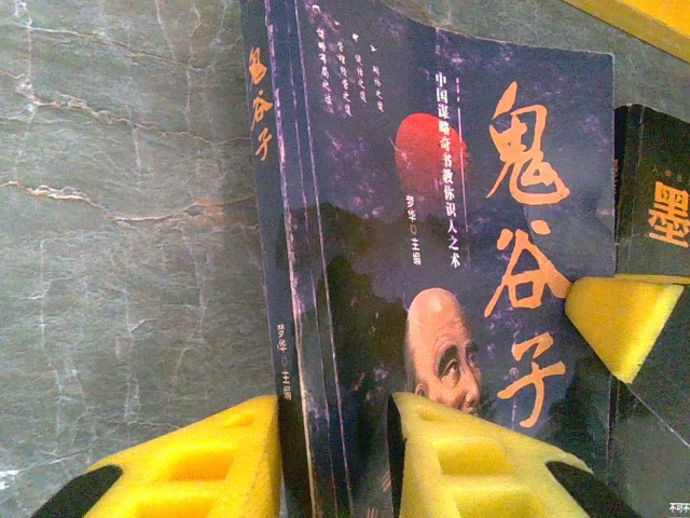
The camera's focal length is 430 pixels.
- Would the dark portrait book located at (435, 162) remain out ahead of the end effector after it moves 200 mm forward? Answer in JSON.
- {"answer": false}
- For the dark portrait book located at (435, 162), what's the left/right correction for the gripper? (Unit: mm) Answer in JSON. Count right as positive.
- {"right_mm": 29}
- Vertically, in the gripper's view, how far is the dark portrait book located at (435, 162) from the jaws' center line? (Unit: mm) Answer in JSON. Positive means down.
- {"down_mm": -40}
